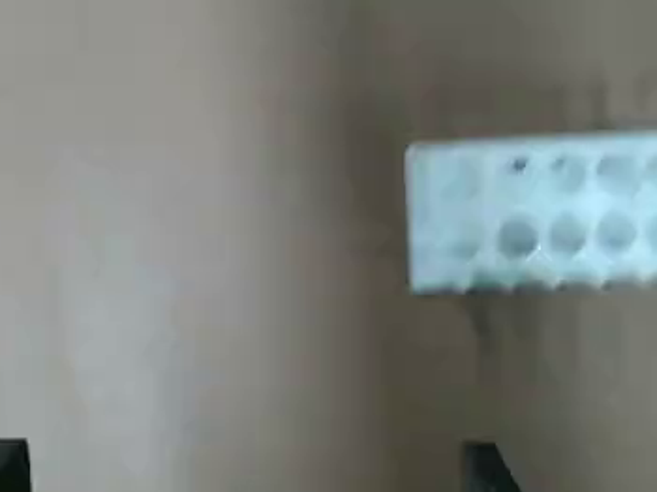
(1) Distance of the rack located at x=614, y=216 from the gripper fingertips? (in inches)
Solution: Distance from the claw tips to the rack located at x=614, y=216 is estimated at 12.7 inches.
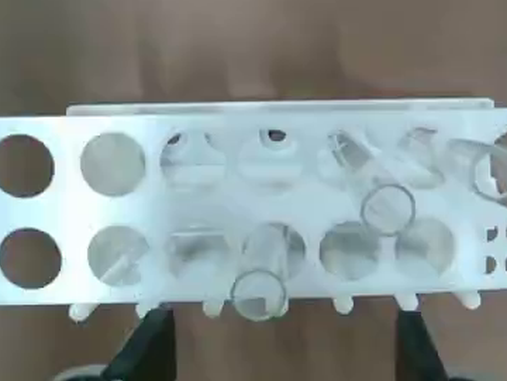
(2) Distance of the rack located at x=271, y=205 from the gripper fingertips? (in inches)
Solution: Distance from the claw tips to the rack is estimated at 2.0 inches.
